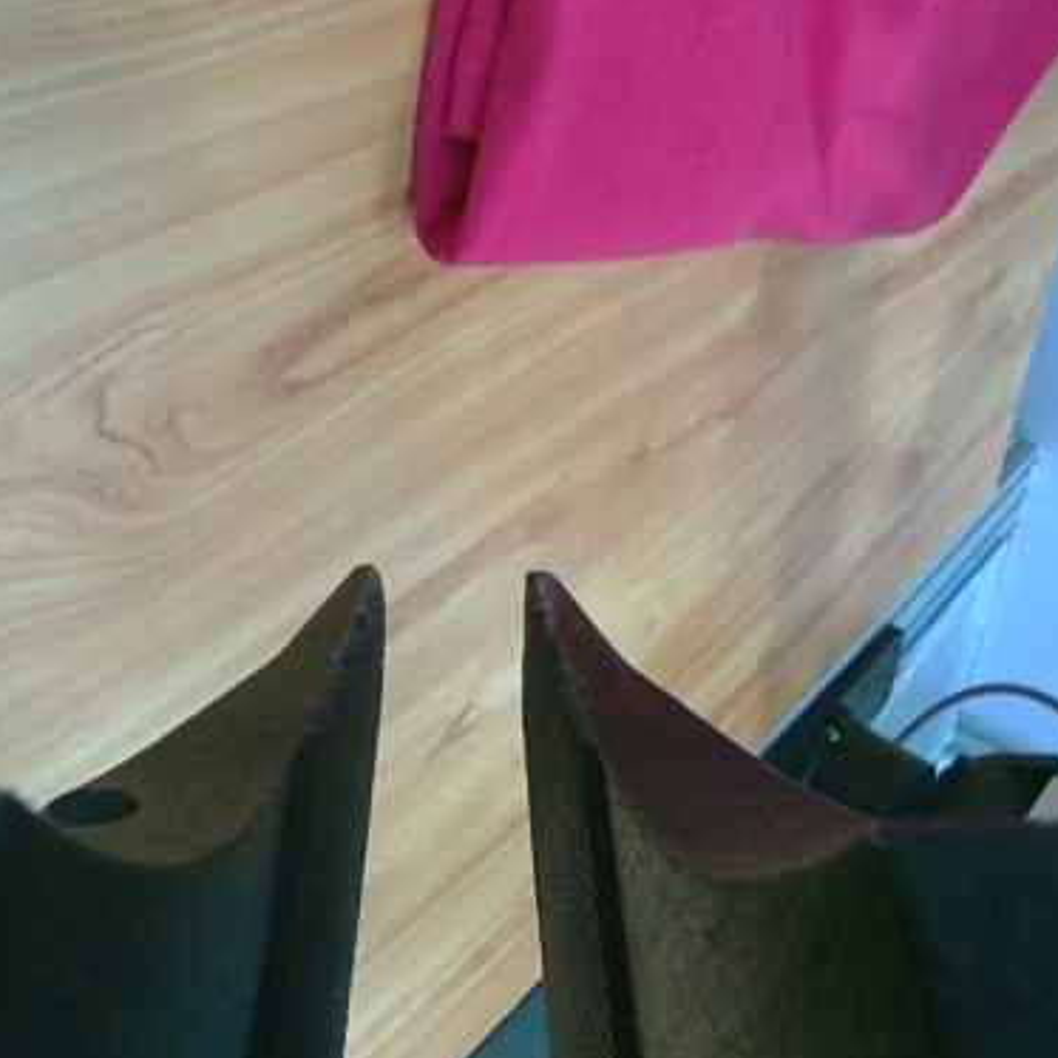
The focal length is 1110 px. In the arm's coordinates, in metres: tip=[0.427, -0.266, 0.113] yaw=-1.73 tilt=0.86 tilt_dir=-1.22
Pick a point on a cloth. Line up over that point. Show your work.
Cloth: pixel (753, 1)
Where the gripper would land: (79, 381)
Offset right in the image ≈ 0.177 m
Offset up in the image ≈ 0.059 m
Image right, in the arm's axes = (cos(yaw), sin(yaw)) = (cos(-1.73), sin(-1.73)) = (-0.159, -0.987)
Image up, in the arm's axes = (-sin(yaw), cos(yaw)) = (0.987, -0.159)
Move = offset right × image right + offset up × image up = 0.177 × (-0.159, -0.987) + 0.059 × (0.987, -0.159) = (0.030, -0.184) m
Goal = tip + move = (0.427, -0.266) + (0.030, -0.184) = (0.457, -0.450) m
Distance to move = √(0.030² + (-0.184)²) = 0.186 m
Lined up before moving (within 0.02 m)? 0.186 ≥ 0.02, so no
